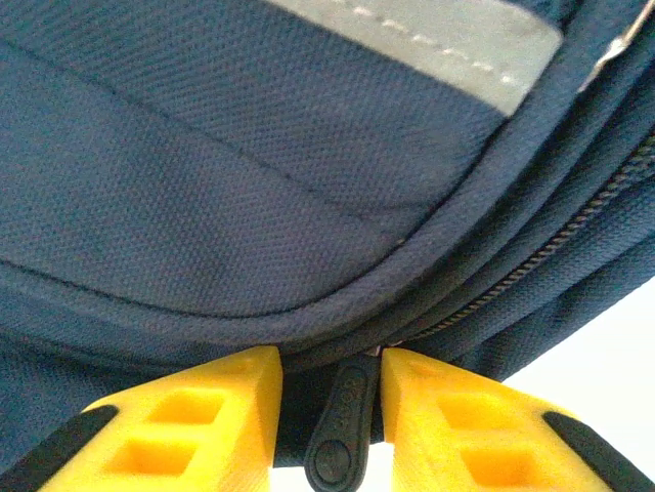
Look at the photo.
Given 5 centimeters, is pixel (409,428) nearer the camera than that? No
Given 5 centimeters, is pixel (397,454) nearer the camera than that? No
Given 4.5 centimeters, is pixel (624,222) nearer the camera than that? No
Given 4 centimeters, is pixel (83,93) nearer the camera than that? No
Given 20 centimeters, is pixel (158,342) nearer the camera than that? Yes
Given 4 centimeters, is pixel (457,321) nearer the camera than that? No
